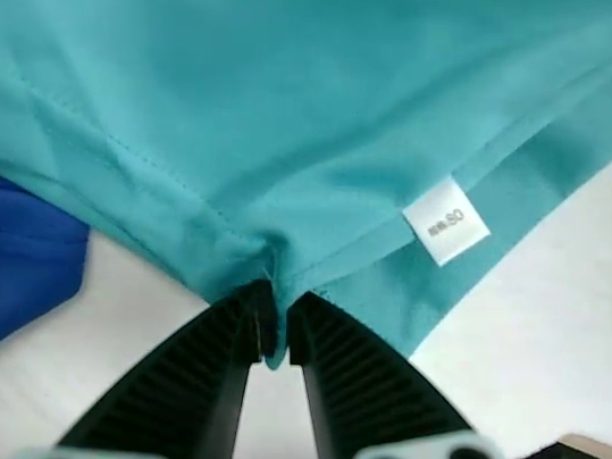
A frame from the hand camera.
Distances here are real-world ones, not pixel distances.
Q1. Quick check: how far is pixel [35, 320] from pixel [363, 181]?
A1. 107 mm

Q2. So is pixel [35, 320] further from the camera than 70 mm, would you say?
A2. yes

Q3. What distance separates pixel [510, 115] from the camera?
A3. 122 mm

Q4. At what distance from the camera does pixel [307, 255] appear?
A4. 128 mm

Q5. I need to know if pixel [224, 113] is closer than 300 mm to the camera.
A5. yes

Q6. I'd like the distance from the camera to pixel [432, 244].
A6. 134 mm

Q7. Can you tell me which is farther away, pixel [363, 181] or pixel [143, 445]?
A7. pixel [363, 181]

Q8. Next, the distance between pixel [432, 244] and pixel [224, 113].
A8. 62 mm

